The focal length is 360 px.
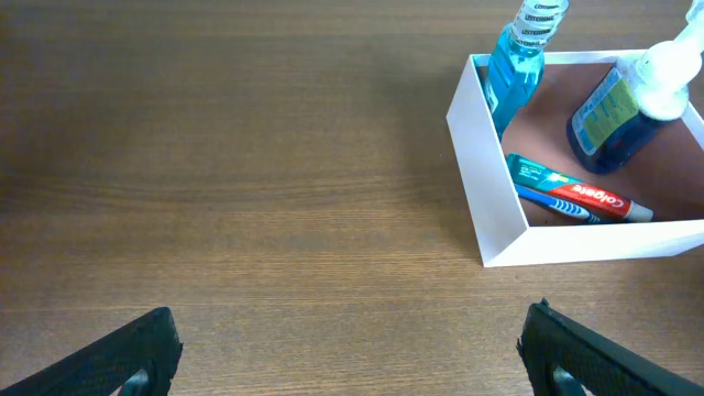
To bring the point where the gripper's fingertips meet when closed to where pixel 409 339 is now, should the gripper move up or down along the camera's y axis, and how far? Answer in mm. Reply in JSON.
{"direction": "down", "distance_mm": 89}

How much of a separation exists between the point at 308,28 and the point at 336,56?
0.239 feet

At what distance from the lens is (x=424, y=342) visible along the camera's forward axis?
31.0 centimetres

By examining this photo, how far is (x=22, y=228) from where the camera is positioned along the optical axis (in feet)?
1.156

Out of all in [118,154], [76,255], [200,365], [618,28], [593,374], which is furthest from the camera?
[618,28]

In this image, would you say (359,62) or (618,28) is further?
(618,28)

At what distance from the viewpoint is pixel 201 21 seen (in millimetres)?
514

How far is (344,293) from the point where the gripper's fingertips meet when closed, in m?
0.240

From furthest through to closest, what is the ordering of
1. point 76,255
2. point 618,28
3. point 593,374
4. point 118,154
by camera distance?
point 618,28 → point 118,154 → point 76,255 → point 593,374

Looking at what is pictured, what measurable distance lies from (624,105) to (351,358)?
343 millimetres

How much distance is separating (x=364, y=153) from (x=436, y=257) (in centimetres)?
14.1

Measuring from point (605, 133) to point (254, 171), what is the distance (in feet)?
1.209

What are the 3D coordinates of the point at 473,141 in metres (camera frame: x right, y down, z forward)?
(0.119, -0.057, 0.352)

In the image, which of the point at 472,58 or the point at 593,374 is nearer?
the point at 593,374

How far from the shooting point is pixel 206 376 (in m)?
0.293

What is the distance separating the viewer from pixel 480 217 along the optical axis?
1.140ft

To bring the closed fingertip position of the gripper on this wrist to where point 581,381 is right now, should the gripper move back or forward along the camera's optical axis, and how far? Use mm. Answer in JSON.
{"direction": "back", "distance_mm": 23}

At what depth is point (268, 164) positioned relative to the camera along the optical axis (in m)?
0.395

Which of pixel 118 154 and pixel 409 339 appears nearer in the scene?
pixel 409 339

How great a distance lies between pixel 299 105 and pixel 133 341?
0.391 metres

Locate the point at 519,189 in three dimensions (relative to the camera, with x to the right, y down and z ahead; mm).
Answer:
(176, -10, 377)

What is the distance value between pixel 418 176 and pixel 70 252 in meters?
0.356

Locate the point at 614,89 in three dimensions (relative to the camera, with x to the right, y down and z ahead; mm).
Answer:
(255, -107, 345)

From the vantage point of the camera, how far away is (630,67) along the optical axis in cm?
33.0

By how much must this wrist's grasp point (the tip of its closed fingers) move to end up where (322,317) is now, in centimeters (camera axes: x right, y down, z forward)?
(-2.6, 7.2, 22.3)

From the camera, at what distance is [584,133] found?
1.271 feet

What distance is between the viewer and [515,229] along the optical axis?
278 millimetres
